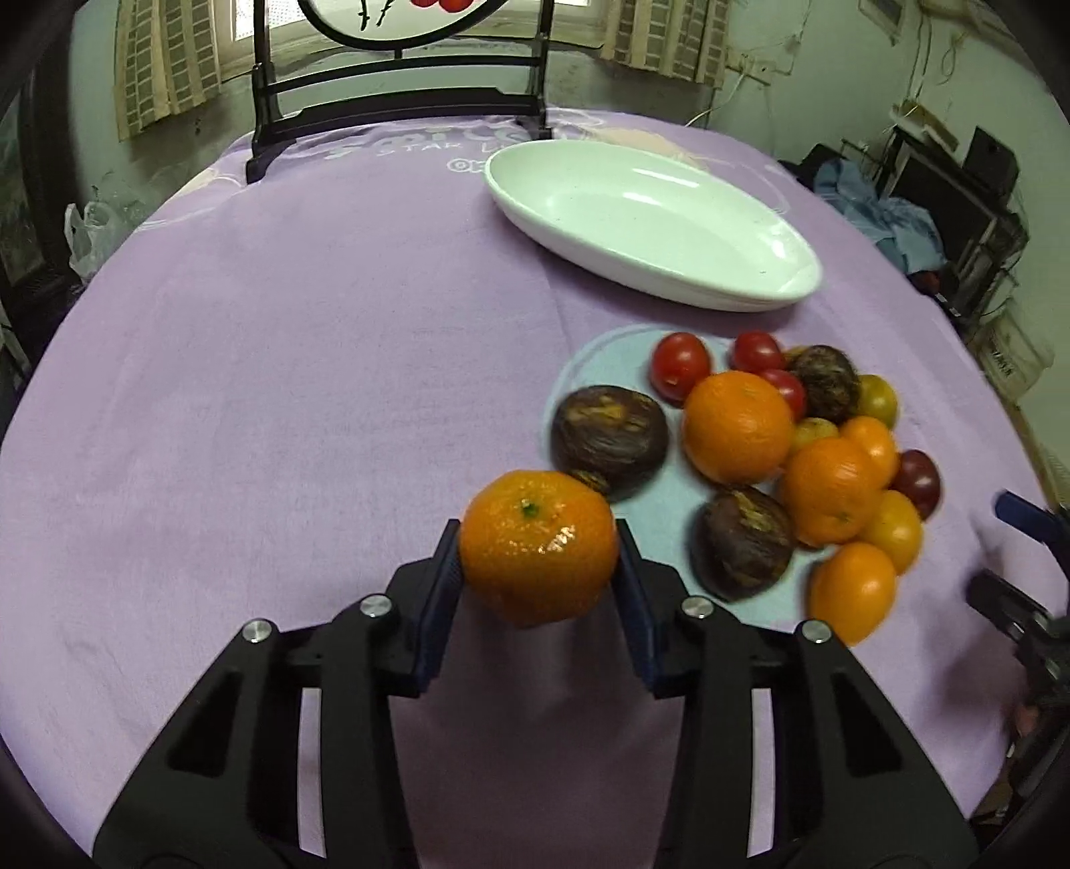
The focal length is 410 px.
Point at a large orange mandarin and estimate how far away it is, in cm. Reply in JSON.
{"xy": [536, 544], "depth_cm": 9.0}
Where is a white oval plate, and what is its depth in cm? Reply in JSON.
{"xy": [648, 221], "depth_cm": 27.6}
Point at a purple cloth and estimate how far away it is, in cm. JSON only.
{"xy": [261, 414], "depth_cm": 14.5}
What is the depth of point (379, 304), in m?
0.19
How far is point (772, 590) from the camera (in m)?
0.12
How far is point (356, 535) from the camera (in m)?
0.12
